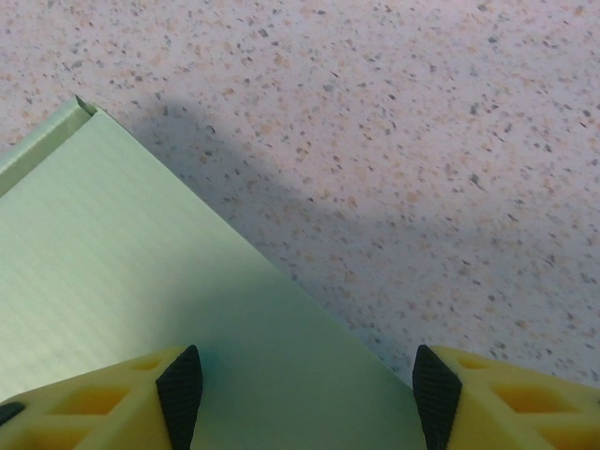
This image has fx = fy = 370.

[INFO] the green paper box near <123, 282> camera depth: 10.0 centimetres
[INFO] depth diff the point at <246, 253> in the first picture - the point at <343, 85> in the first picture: -5.6 centimetres
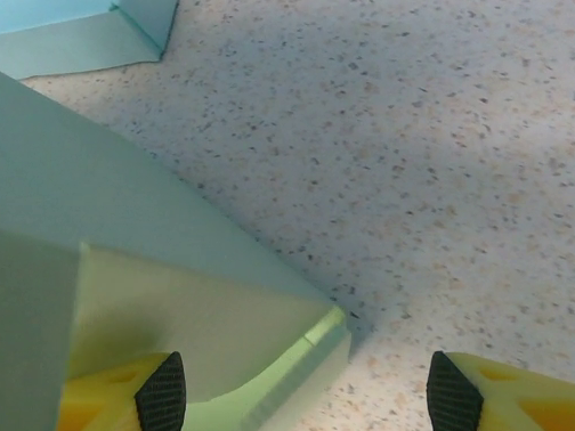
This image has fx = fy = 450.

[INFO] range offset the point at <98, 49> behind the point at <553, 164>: 10.5 centimetres
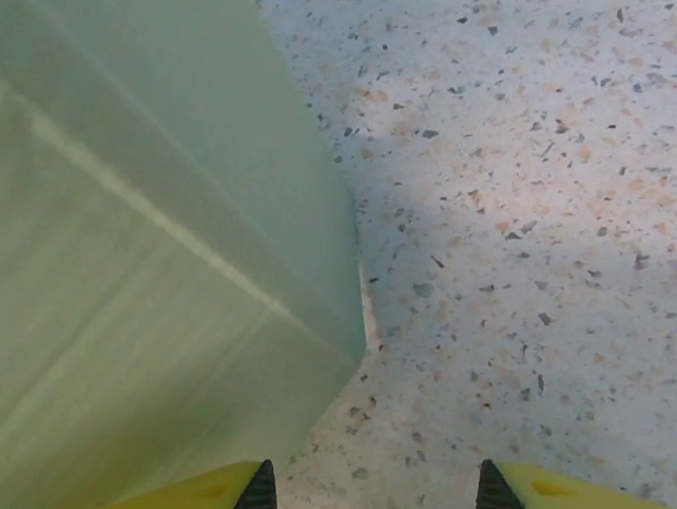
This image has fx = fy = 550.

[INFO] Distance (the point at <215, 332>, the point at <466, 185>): 7.9 centimetres
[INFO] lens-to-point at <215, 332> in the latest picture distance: 6.9 centimetres
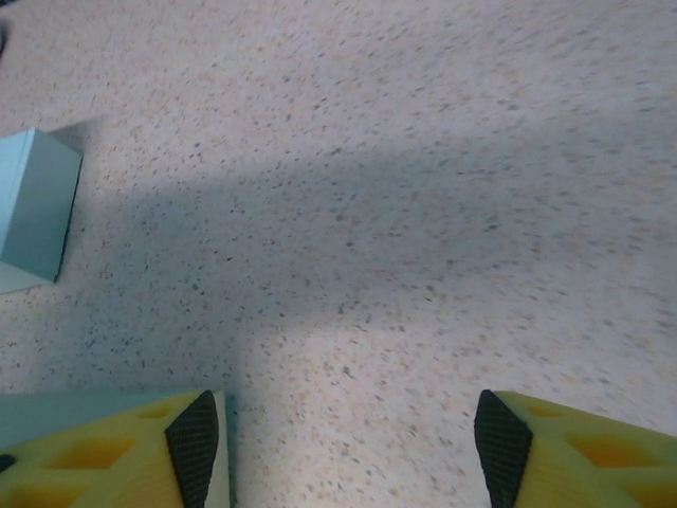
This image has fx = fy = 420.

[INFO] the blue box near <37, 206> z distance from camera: 29.1 centimetres
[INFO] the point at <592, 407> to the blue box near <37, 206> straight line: 35.5 centimetres
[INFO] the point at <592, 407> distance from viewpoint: 16.9 centimetres
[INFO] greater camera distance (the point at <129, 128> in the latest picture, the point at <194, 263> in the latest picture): the point at <129, 128> in the latest picture
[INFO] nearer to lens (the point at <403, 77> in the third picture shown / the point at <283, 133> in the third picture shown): the point at <283, 133> in the third picture shown
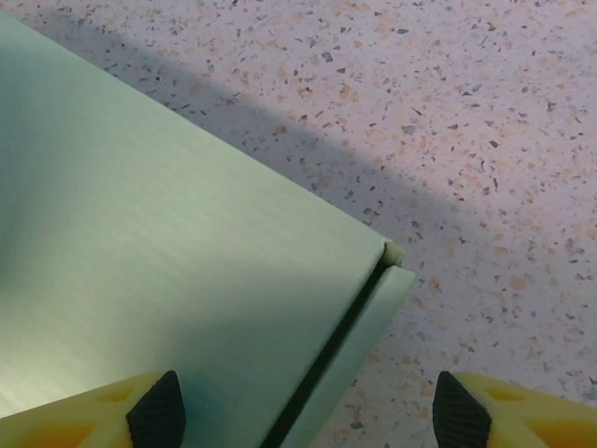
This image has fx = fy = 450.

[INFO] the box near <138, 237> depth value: 10.5 centimetres
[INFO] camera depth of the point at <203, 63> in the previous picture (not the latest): 31.9 centimetres
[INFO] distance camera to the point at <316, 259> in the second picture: 19.7 centimetres
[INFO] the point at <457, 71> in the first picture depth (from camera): 15.9 centimetres
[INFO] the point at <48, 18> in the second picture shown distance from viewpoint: 26.2 centimetres
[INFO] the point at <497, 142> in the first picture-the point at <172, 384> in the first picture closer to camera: the point at <172, 384> in the first picture
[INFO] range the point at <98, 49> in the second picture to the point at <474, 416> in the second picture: 28.3 centimetres
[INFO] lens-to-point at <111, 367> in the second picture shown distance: 8.3 centimetres
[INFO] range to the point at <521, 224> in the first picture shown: 14.3 centimetres
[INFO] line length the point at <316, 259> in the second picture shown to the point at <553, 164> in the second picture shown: 10.2 centimetres
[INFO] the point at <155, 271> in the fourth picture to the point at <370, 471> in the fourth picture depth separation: 8.1 centimetres
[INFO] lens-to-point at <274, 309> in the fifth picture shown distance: 9.7 centimetres
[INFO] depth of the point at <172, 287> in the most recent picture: 10.0 centimetres
